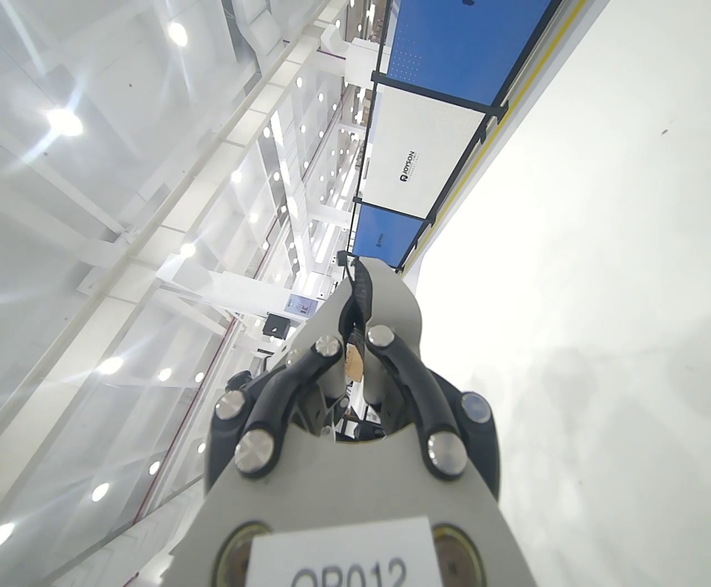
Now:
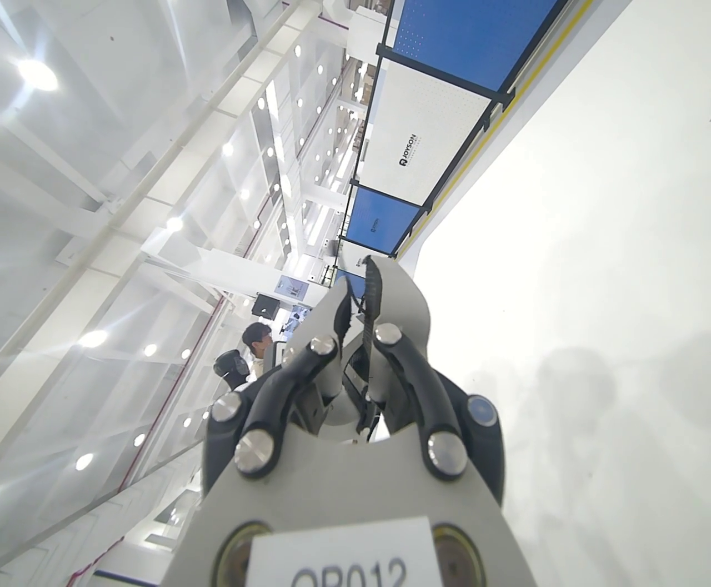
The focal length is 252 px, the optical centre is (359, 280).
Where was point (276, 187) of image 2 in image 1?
[283, 208]
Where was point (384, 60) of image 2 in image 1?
[379, 85]
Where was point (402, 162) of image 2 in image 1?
[403, 178]
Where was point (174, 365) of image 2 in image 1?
[188, 389]
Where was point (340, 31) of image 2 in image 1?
[338, 61]
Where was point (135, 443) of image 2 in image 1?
[150, 471]
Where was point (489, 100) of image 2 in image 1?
[483, 114]
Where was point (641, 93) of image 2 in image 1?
[606, 108]
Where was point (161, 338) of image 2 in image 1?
[176, 362]
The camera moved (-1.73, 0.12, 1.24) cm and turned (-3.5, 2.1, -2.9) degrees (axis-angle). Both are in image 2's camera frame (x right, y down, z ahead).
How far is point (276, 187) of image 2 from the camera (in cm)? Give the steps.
Match in image 1: (283, 208)
Lens distortion: small
Corrected for the turn = (283, 208) rotated by (3.5, -2.1, 2.9) degrees = (275, 186)
Parallax in x = 275 − 276 = -1 px, too small to triangulate
Depth by eye ≈ 828.5 cm
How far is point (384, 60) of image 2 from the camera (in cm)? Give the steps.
Match in image 1: (379, 85)
Lens distortion: small
Corrected for the turn = (379, 85) rotated by (3.5, -2.1, 2.9) degrees = (381, 61)
Parallax in x = 381 − 384 = -3 px, too small to triangulate
Depth by eye ≈ 198.7 cm
